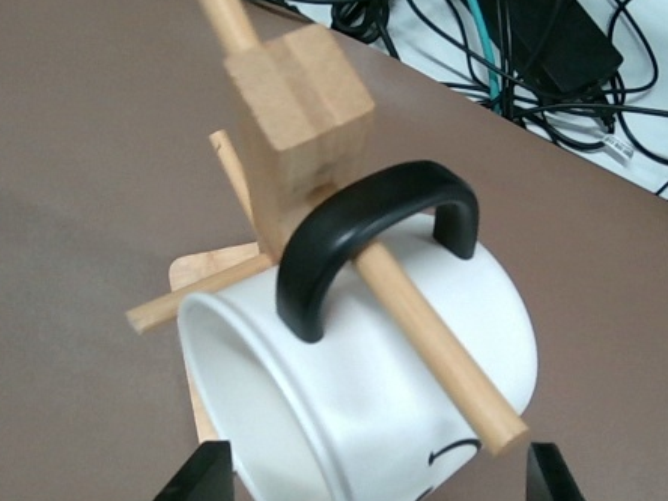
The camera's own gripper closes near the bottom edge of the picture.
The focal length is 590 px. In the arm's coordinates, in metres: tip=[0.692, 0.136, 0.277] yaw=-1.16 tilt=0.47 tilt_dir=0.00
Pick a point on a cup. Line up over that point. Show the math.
Cup: at (381, 390)
Going straight down, the gripper lands at: (378, 481)
Offset right in the image ≈ -0.002 m
Offset up in the image ≈ 0.023 m
Image right, in the arm's axes = (cos(yaw), sin(yaw)) = (cos(-1.16), sin(-1.16)) = (0.399, -0.917)
Image up, in the arm's axes = (-sin(yaw), cos(yaw)) = (0.917, 0.399)
Move = offset right · image right + offset up · image up = -0.002 · (0.399, -0.917) + 0.023 · (0.917, 0.399) = (0.020, 0.011) m
Target = tip + move = (0.692, 0.136) + (0.020, 0.011) = (0.712, 0.147) m
Length of the move = √(0.020² + 0.011²) = 0.023 m
Lined up already (within 0.02 m)? 0.023 ≥ 0.02, so no
